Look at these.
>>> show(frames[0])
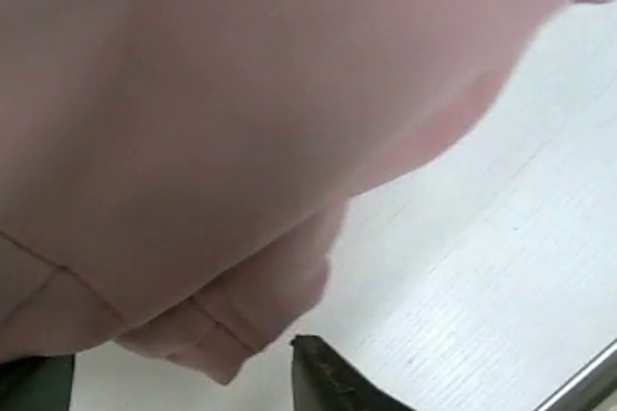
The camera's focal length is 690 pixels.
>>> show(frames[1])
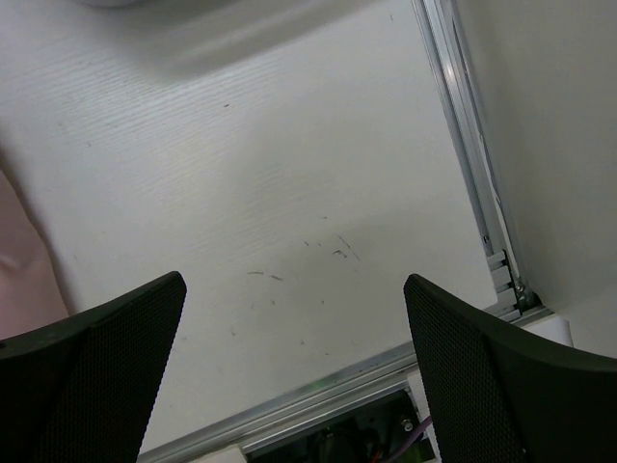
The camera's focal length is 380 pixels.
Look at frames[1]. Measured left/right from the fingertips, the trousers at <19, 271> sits 24.1 cm to the left.
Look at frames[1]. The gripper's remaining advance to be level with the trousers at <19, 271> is 9.6 cm.
